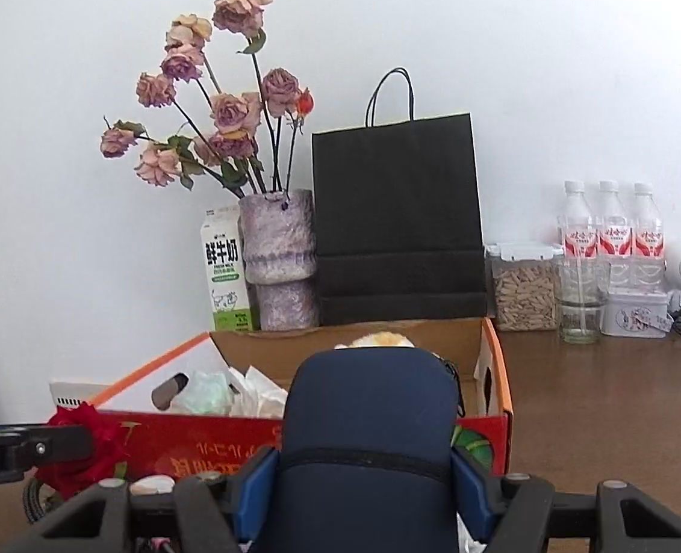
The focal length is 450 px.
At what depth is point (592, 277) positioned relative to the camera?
550mm

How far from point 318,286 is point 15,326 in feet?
3.77

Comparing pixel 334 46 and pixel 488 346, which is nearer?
pixel 488 346

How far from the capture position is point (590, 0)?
59.5cm

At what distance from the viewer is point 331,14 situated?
2.427 feet

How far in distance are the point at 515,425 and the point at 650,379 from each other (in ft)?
0.64

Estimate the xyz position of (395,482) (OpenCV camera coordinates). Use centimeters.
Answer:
(1.4, 5.4, 10.8)

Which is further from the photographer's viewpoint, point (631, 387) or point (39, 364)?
point (39, 364)

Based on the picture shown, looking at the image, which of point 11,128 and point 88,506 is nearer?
point 88,506

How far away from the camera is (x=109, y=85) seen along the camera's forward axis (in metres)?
0.92

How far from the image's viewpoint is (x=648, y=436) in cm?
29.1

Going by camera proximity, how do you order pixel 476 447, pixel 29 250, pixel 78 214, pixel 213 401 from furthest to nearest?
pixel 29 250 > pixel 78 214 > pixel 213 401 > pixel 476 447

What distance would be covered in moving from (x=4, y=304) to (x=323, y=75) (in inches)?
49.05

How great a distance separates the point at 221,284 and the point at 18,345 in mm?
977

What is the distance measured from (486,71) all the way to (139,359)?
0.98 meters

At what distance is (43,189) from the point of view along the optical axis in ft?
3.43

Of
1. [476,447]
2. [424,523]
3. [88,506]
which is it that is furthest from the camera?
[476,447]

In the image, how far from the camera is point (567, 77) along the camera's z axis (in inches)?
25.07

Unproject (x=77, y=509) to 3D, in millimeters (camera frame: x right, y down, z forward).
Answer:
(-54, 44, 69)

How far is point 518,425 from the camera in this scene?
35.2 centimetres

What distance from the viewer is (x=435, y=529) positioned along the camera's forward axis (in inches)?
3.97

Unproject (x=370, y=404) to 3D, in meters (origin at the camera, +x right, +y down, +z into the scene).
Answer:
(0.009, 0.038, 0.128)

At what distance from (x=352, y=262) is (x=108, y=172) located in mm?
679
